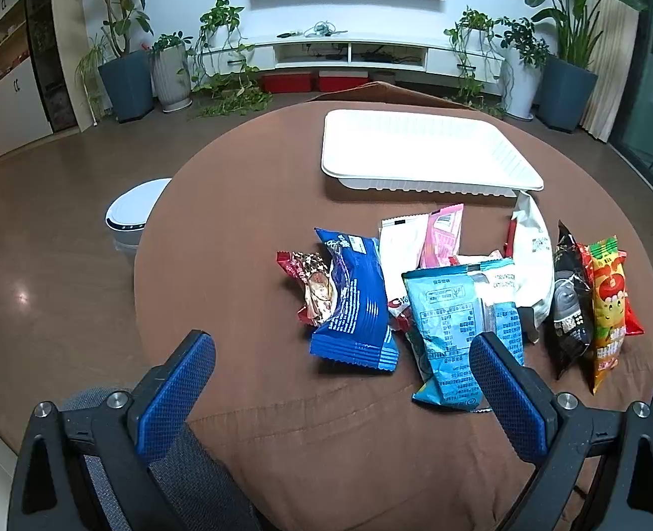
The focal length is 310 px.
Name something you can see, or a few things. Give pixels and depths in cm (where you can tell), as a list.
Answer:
- pink packet (444, 233)
- dark blue packet (356, 301)
- white round bin (133, 216): 75.5 cm
- brown cloth (251, 206)
- orange-yellow packet (610, 311)
- black packet (569, 311): 17.9 cm

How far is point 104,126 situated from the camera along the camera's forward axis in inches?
80.62

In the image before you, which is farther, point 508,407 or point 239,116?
point 239,116

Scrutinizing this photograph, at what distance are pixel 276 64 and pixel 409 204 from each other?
1.943m

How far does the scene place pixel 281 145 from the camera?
0.498 meters

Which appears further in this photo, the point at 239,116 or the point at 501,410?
the point at 239,116

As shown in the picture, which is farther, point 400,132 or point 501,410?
point 400,132

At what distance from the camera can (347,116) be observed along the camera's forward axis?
514mm

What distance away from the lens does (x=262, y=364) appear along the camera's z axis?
0.755ft

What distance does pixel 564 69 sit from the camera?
129.4 centimetres

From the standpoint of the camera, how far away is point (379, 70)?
6.063ft

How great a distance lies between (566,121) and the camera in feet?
5.280

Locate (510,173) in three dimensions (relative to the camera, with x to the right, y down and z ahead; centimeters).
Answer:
(27.1, -13.2, 38.4)

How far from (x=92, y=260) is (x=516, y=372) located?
57.24 inches

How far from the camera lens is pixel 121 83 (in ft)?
5.735

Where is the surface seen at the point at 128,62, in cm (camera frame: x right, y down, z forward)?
(-153.6, -149.0, 160.5)

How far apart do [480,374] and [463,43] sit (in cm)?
218.7

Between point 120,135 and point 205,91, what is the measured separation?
783mm
